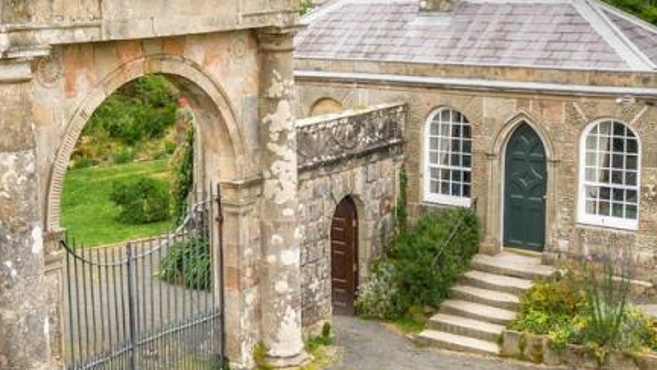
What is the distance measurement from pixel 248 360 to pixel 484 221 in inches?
261

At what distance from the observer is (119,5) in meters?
13.0

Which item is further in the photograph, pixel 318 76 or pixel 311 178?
pixel 318 76

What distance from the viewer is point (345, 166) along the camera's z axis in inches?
764

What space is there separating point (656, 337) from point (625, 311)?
1.87 feet

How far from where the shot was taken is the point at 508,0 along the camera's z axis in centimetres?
2196

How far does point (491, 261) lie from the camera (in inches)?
813

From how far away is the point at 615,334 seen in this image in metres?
17.7

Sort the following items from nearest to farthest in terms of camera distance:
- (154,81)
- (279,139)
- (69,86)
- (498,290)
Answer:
(69,86), (279,139), (498,290), (154,81)

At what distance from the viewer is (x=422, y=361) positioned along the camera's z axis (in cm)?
1788

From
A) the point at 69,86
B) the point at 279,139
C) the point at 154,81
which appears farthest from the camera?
the point at 154,81

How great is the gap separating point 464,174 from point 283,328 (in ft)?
20.5

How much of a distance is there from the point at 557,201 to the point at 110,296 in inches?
318

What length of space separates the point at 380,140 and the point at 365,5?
400 cm

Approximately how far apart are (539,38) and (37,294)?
11473 millimetres

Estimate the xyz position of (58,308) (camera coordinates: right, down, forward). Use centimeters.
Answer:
(-318, 146, 1301)

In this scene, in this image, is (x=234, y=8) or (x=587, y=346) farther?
(x=587, y=346)

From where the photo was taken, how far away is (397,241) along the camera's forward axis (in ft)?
67.4

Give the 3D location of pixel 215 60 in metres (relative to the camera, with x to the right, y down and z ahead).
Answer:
(-1.51, -1.66, 14.93)

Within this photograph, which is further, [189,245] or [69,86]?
[189,245]

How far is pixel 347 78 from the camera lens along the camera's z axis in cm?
2181

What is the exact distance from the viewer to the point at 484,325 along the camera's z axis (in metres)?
19.0

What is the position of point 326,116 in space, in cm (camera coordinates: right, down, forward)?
(-5, -114, 1893)
